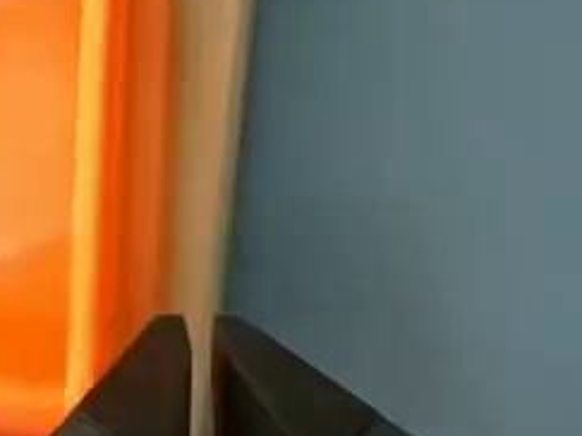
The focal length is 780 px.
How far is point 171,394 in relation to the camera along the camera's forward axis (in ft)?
0.256

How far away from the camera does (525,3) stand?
26.9cm

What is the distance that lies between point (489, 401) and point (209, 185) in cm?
11.6

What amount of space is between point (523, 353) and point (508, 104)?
8.0 cm

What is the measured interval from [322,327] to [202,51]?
0.106 meters

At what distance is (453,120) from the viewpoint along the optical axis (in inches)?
10.74

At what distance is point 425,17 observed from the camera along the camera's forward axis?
10.86 inches

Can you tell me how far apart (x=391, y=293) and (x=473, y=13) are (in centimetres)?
9.7

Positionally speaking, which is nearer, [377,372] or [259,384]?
[259,384]

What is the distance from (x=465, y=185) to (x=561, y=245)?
0.034m

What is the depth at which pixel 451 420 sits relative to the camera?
26.9 cm

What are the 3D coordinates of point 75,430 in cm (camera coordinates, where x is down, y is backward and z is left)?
(1.9, -6.8, 1.9)

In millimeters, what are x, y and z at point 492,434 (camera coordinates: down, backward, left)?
(69, -266, -62)

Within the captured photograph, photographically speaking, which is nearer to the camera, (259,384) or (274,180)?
(259,384)

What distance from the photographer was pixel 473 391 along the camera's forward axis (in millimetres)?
268

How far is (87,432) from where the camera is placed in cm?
6.7

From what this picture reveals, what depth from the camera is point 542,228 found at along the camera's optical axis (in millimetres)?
266

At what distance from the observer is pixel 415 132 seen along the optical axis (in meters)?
0.275

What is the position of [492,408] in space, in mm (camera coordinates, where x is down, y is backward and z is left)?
(61, -267, -62)
